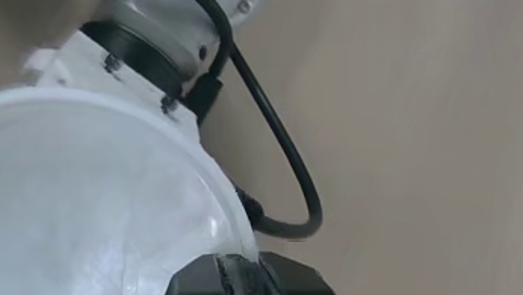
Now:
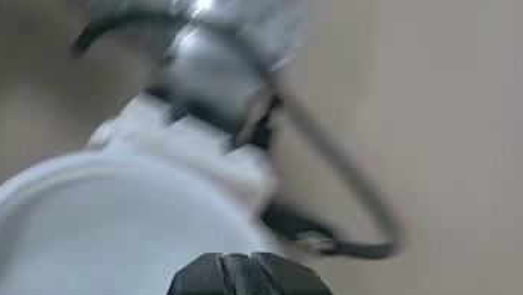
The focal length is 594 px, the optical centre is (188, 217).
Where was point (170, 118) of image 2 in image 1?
[115, 60]
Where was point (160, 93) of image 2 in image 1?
[108, 27]
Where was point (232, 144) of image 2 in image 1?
[177, 94]
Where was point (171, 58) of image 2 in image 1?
out of view
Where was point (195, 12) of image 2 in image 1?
out of view
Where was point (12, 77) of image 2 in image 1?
out of view
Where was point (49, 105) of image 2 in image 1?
out of view
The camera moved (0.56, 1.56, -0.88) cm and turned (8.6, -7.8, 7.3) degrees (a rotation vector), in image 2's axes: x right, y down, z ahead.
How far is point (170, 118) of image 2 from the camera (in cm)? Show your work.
Same point in image 1: (115, 60)
Lens distortion: small
Without the rotation = (115, 60) rotated by (-8.6, 7.8, -7.3) degrees = (184, 158)
Shift in y = 158 - 118 = 40 px
Pixels from centre = 158 - 217 = -59 px
Depth = (focal length × move down - pixels from centre × move ahead) / shift = (594 × 1.56 - (-59) × (-0.88)) / 40 = (926.64 - 51.92) / 40 = 874.72 / 40 = 21.9 cm
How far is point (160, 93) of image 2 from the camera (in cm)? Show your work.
Same point in image 1: (108, 27)
Lens distortion: small
Without the rotation = (108, 27) rotated by (-8.6, 7.8, -7.3) degrees = (174, 129)
Shift in y = 129 - 93 = 36 px
Pixels from centre = 129 - 217 = -88 px
Depth = (focal length × move down - pixels from centre × move ahead) / shift = (594 × 1.56 - (-88) × (-0.88)) / 36 = (926.64 - 77.44) / 36 = 849.2 / 36 = 23.6 cm
